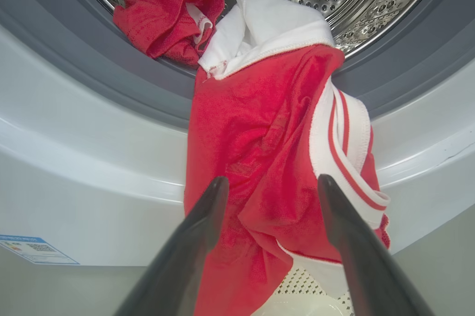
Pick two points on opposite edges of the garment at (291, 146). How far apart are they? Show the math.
Physical span ≈ 12.9 cm
Edges: (187, 157), (372, 139)
Span in the image = √((372 − 187)² + (157 − 139)²) = 186 px
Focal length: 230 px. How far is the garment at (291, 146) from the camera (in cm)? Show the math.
Depth = focal length × physical span ÷ span in the image = 230 × 12.9 ÷ 186 = 16.0 cm
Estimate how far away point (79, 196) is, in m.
0.21
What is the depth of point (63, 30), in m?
0.15
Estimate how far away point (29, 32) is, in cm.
12.5
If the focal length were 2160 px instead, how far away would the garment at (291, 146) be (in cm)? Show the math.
Depth = focal length × physical span ÷ span in the image = 2160 × 12.9 ÷ 186 = 149.8 cm
